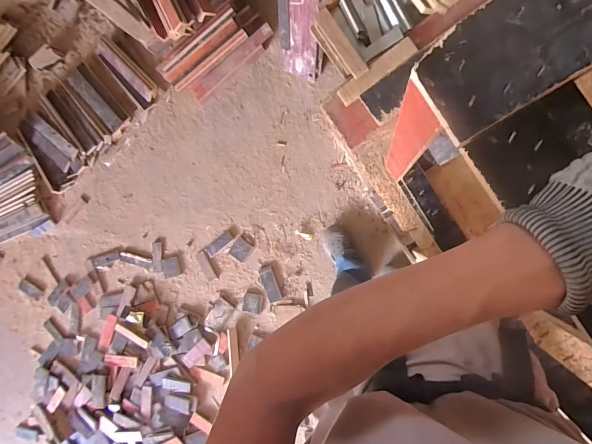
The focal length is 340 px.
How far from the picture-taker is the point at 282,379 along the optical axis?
0.271 m

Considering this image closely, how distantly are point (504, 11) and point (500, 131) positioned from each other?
0.087 metres

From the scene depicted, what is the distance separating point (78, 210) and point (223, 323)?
0.877 m

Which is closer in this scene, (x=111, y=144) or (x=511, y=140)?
(x=511, y=140)

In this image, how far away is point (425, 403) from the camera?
393mm

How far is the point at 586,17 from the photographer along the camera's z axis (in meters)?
0.244

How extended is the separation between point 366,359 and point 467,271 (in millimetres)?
97

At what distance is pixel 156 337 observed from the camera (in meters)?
1.579

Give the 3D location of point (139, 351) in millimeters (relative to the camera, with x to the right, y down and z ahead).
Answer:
(-725, 600, 1585)

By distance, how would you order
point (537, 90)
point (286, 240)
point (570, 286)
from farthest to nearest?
point (286, 240), point (537, 90), point (570, 286)

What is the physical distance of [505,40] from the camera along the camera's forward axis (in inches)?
10.01

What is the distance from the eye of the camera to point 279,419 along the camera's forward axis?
258 mm

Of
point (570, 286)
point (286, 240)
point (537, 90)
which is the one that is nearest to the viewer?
point (570, 286)

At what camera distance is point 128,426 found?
1.628 metres

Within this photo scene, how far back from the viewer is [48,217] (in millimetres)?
1659

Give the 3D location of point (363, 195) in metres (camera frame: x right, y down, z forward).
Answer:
(0.282, -0.110, 1.442)

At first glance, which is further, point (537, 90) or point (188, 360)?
point (188, 360)

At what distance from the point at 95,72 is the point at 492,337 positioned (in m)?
1.860

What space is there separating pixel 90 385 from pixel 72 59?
5.027ft

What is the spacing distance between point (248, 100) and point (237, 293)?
2.881 ft

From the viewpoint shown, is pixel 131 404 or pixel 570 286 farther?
pixel 131 404

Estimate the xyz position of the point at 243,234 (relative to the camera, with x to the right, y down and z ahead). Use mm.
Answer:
(-239, 55, 1560)

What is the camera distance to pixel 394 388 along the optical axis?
41.1 cm
